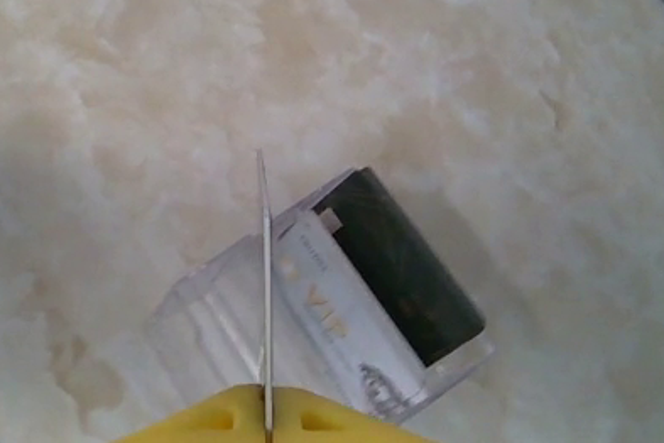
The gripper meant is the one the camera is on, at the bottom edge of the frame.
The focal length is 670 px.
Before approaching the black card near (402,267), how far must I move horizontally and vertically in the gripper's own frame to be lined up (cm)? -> To line the gripper up with the black card near (402,267) in its own frame, it should move 6.2 centimeters right and 9.1 centimeters down.
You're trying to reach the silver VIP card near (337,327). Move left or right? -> From the hand's current position, the silver VIP card near (337,327) is to the right.
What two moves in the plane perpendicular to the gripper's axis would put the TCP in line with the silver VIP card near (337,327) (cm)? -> The alignment correction needed for the silver VIP card near (337,327) in the gripper frame is 3.4 centimeters right and 11.6 centimeters down.
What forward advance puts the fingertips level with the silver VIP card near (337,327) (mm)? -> The axial distance from the jaws to the silver VIP card near (337,327) is 165 millimeters.
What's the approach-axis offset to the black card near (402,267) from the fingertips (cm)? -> Projected onto the approach axis, the distance from the fingertips to the black card near (402,267) comes to 17.4 centimeters.
